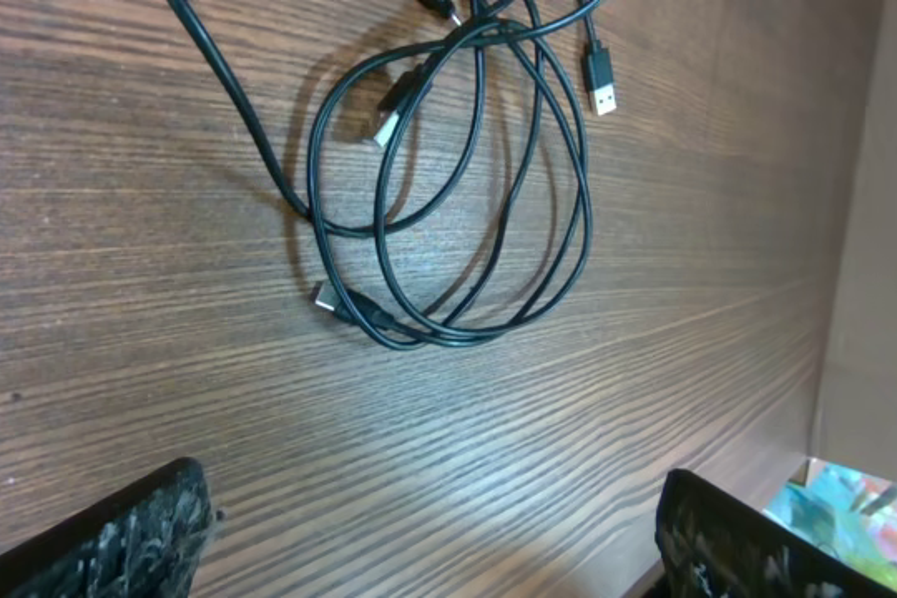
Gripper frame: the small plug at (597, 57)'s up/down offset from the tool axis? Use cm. Up: 6.4 centimetres
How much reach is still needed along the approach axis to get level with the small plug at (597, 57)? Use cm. 21.6 centimetres
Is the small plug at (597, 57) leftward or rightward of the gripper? Right
